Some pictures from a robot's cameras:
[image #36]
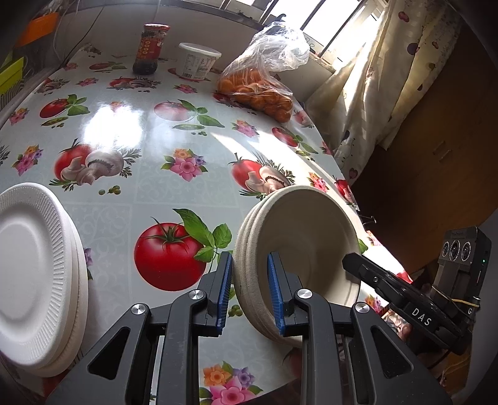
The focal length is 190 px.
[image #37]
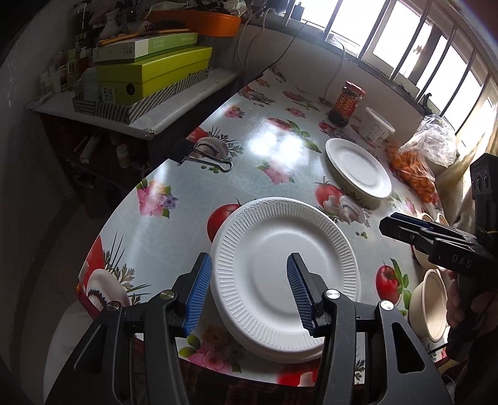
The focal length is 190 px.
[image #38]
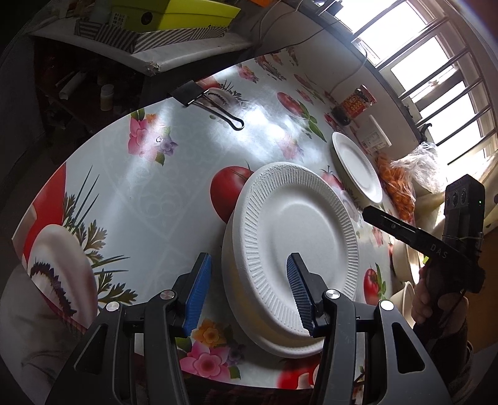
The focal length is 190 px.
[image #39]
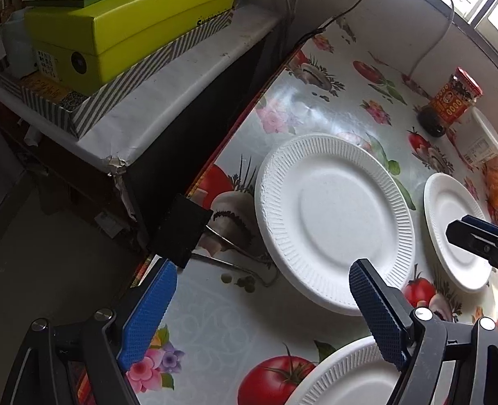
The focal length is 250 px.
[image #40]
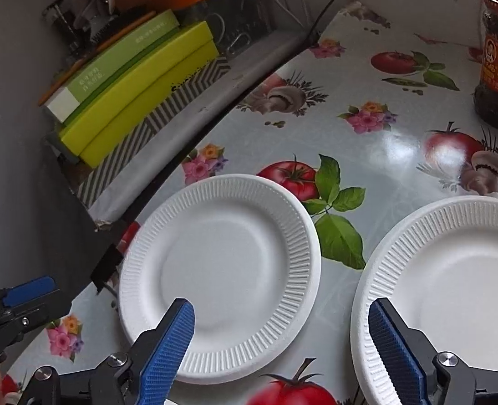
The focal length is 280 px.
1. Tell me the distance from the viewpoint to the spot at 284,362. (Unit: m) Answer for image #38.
0.12 m
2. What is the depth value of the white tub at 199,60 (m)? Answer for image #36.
0.36 m
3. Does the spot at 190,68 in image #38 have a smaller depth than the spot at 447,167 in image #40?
no
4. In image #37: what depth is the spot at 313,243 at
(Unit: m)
0.23 m
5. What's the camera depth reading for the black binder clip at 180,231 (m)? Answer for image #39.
0.18 m
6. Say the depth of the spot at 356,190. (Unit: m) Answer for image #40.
0.22 m
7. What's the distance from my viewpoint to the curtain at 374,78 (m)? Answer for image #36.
0.42 m
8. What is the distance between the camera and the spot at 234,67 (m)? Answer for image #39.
0.37 m
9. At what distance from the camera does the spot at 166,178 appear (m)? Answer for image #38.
0.14 m
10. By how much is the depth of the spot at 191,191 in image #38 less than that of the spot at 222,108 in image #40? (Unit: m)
0.26 m
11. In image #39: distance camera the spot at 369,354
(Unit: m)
0.16 m
